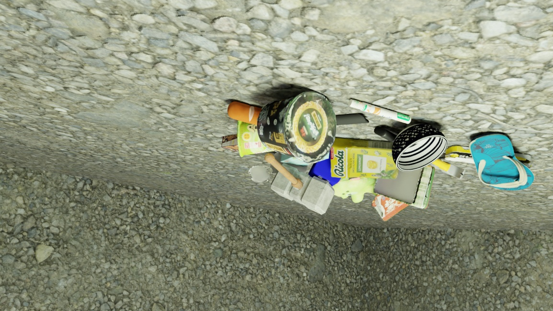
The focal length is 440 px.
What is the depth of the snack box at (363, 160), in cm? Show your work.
Edge pixels: (330, 168), (398, 169)
Actual size across the line of sight ≈ 17.7 cm
Size in the image = √((398 − 330)² + (169 − 168)²) = 68 px
Distance from the camera = focal length × actual size ÷ size in the image = 440 × 17.7 ÷ 68 = 114.5 cm
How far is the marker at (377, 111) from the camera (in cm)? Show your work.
Edge pixels: (350, 102), (411, 120)
Actual size across the line of sight ≈ 12.7 cm
Size in the image = √((411 − 350)² + (120 − 102)²) = 64 px
Distance from the camera = focal length × actual size ÷ size in the image = 440 × 12.7 ÷ 64 = 87.3 cm
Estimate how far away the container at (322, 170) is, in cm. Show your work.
Edge pixels: (317, 162), (333, 185)
Actual size across the line of sight ≈ 8.2 cm
Size in the image = √((333 − 317)² + (185 − 162)²) = 28 px
Distance from the camera = focal length × actual size ÷ size in the image = 440 × 8.2 ÷ 28 = 128.9 cm
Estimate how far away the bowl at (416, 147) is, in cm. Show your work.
Edge pixels: (391, 147), (447, 147)
Actual size across the line of sight ≈ 12.1 cm
Size in the image = 447 − 391 = 56 px
Distance from the camera = focal length × actual size ÷ size in the image = 440 × 12.1 ÷ 56 = 95.1 cm
